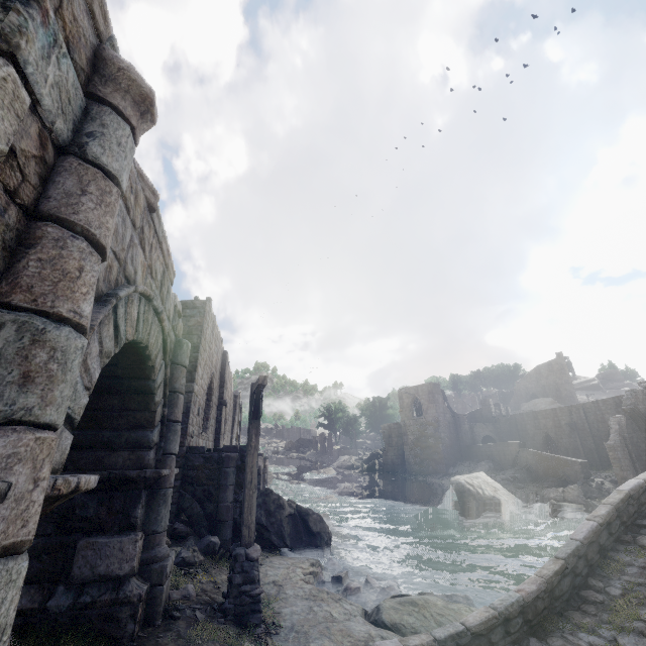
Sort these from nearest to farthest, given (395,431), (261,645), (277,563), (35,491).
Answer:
(35,491), (261,645), (277,563), (395,431)

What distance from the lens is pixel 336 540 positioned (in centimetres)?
1634

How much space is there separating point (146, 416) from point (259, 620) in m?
4.66

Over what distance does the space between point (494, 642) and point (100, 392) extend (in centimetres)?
889

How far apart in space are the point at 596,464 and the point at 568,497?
14820 millimetres

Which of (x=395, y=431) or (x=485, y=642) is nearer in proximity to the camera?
(x=485, y=642)

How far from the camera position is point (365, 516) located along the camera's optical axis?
28375mm

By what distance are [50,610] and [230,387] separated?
76.2 ft

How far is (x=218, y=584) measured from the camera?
302 inches

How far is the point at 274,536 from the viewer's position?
45.1 ft

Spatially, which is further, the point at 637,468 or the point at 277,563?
the point at 637,468

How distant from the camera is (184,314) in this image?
1241 cm

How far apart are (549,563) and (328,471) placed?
42611 millimetres

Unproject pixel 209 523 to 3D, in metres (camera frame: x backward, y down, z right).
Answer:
(-10.25, 6.36, -3.60)

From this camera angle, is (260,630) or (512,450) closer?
(260,630)

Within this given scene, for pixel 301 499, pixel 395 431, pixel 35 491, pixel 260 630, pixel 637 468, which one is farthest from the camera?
pixel 395 431

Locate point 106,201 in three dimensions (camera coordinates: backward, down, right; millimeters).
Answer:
(-2498, -941, -1674)

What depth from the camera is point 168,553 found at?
6.18 meters

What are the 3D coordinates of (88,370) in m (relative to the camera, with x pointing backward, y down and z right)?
(-3.05, 0.45, -2.22)

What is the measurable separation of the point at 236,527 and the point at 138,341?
849 centimetres

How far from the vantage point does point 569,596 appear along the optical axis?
707 centimetres

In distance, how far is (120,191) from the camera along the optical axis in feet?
9.00

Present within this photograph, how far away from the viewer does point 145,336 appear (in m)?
4.85
